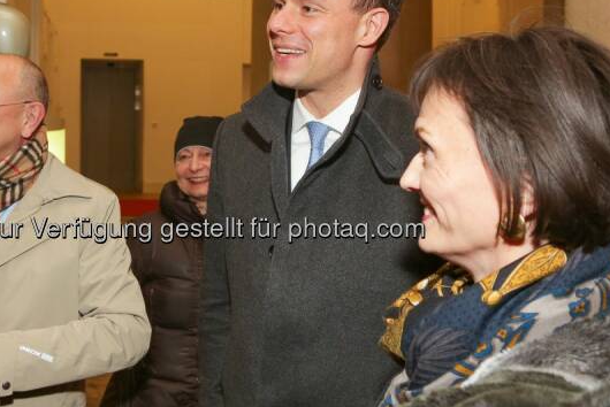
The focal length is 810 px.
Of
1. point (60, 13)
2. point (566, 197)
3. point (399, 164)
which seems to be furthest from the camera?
point (60, 13)

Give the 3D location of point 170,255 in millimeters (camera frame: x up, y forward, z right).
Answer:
(-191, 2948, -491)

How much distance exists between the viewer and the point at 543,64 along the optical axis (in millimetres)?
1206

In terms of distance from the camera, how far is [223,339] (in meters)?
2.24

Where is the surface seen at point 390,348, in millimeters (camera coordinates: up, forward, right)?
(-250, 1449, 145)

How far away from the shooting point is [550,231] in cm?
123

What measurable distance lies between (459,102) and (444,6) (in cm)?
2045

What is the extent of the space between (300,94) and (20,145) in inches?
35.5

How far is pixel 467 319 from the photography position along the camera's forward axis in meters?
1.25

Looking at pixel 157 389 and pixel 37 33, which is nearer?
pixel 157 389

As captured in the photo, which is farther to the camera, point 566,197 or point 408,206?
point 408,206

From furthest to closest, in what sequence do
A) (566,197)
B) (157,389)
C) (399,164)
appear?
(157,389)
(399,164)
(566,197)

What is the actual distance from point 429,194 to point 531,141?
0.61ft

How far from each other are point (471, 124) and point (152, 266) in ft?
6.27

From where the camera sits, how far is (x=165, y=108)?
62.2 ft

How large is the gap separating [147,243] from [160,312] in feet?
0.87

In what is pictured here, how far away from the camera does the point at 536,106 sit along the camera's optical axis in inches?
47.3

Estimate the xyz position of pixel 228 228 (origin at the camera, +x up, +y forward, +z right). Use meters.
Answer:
(-0.06, 2.13, -0.20)

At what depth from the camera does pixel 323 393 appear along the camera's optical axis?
1880 mm

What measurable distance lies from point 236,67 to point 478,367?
18.7m

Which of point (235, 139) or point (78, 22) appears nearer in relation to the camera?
point (235, 139)

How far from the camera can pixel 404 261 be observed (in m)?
1.90

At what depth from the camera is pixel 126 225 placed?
267cm
